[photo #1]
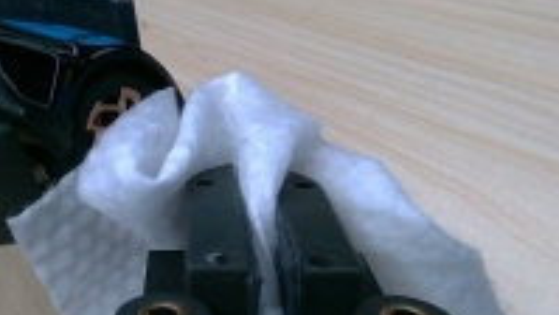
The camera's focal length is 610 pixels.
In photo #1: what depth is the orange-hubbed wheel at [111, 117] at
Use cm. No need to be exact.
9
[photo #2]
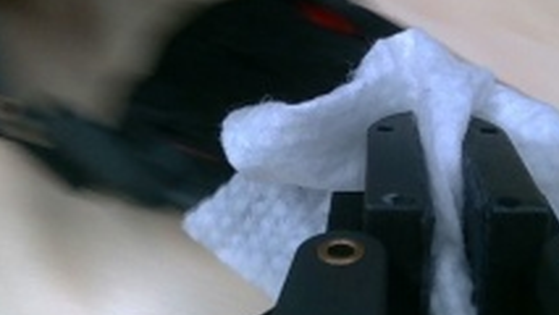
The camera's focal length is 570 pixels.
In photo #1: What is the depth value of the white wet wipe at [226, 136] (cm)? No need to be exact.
11
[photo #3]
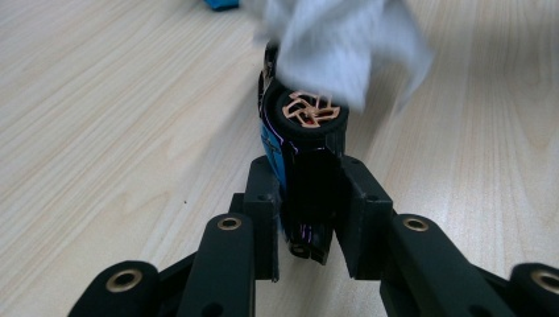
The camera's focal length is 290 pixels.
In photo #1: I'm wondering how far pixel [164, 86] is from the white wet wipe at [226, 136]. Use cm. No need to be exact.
2
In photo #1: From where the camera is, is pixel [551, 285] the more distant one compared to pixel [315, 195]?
Yes.
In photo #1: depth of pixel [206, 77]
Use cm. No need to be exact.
30
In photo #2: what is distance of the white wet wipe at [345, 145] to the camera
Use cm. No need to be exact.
10
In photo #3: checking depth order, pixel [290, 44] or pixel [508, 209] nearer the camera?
pixel [290, 44]
